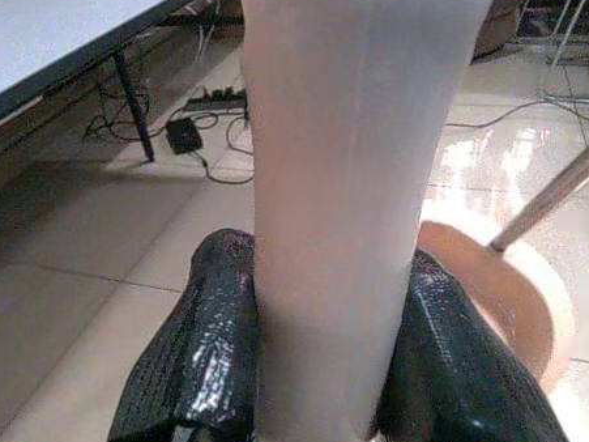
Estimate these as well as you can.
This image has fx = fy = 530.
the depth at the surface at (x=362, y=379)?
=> Looks like 73 mm.
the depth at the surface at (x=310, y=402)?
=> Looks like 73 mm.
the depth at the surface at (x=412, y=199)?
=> Looks like 61 mm.
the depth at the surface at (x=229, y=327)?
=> Looks like 63 mm.
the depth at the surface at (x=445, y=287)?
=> Looks like 77 mm.
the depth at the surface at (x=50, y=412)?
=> Looks like 945 mm.
